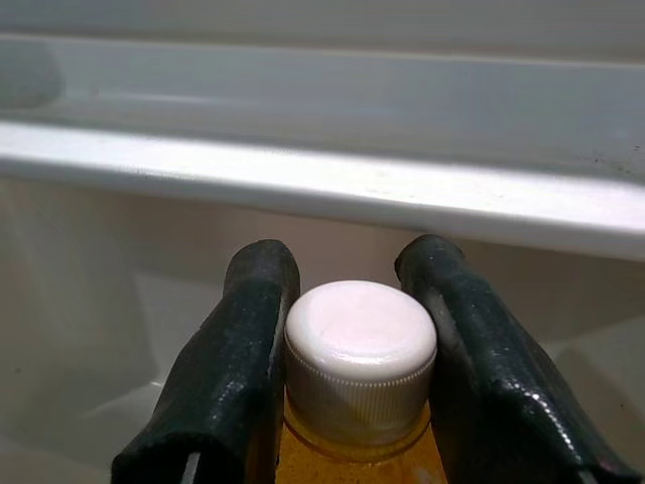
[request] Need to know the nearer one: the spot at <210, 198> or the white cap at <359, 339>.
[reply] The white cap at <359, 339>
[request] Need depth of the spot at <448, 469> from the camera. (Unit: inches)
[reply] 2.6 in
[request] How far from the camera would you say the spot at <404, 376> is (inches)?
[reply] 2.6 in
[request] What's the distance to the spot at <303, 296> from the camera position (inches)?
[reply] 3.0 in
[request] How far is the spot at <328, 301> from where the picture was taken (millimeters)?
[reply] 73 mm
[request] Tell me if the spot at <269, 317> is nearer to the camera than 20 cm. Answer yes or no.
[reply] Yes
